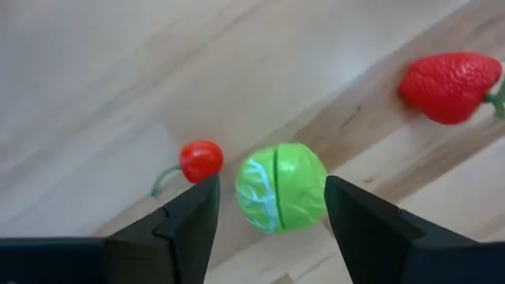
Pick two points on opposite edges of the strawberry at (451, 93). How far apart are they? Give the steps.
Real size ≈ 3.9 cm
Endpoints: (451, 52), (451, 124)
Size in the image = 124 - 52 = 72 px
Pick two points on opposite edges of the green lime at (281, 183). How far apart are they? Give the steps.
Real size ≈ 4.8 cm
Endpoints: (281, 143), (281, 233)
Size in the image = 233 - 143 = 90 px
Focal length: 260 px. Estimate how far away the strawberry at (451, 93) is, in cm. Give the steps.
Distance = focal length × real size / size in the image = 260 × 3.9 / 72 = 14.1 cm
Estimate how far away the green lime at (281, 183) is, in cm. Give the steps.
Distance = focal length × real size / size in the image = 260 × 4.8 / 90 = 13.9 cm
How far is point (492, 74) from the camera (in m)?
0.125
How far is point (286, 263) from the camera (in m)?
0.176
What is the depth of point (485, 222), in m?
0.177
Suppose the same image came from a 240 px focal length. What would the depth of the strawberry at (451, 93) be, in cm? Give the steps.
Distance = focal length × real size / size in the image = 240 × 3.9 / 72 = 13.0 cm
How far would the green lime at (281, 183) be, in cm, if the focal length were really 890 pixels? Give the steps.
Distance = focal length × real size / size in the image = 890 × 4.8 / 90 = 47.5 cm
